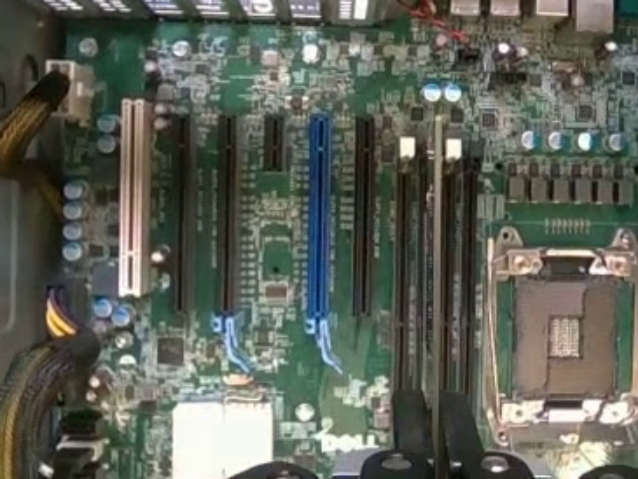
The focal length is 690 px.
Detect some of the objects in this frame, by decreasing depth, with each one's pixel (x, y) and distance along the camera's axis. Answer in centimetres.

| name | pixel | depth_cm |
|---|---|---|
| black RAM slot | [465, 331] | 31.8 |
| black RAM slot | [404, 215] | 31.7 |
| black RAM slot | [366, 156] | 31.2 |
| blue PCIe slot | [320, 124] | 30.9 |
| black RAM slot | [275, 140] | 30.7 |
| black RAM slot | [228, 180] | 30.6 |
| black PCIe slot | [186, 133] | 30.3 |
| white PCI slot | [137, 124] | 29.7 |

